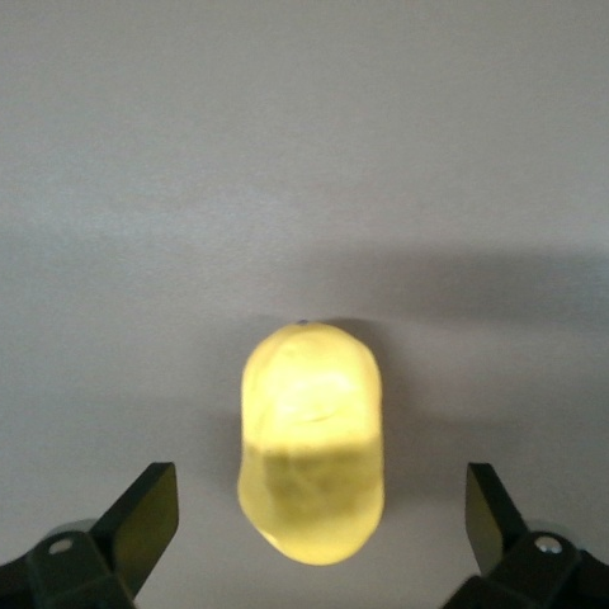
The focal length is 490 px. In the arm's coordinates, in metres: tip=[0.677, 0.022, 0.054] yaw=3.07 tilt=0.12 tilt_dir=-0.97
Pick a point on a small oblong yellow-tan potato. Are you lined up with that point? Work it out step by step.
Small oblong yellow-tan potato: at (312, 439)
Where the gripper would land: (321, 495)
Gap right in the image ≈ 0.000 m
Gap up in the image ≈ 0.024 m
Image right, in the arm's axes = (cos(yaw), sin(yaw)) = (cos(3.07), sin(3.07)) = (-0.997, 0.072)
Image up, in the arm's axes = (-sin(yaw), cos(yaw)) = (-0.072, -0.997)
Move = gap right * image right + gap up * image up = 0.000 * (-0.997, 0.072) + 0.024 * (-0.072, -0.997) = (-0.002, -0.024) m
New position = tip + move = (0.677, 0.022) + (-0.002, -0.024) = (0.675, -0.002) m
Distance to move = sqrt((-0.002)^2 + (-0.024)^2) = 0.024 m
Lined up (within 0.02 m)? 0.024 >= 0.02, so no
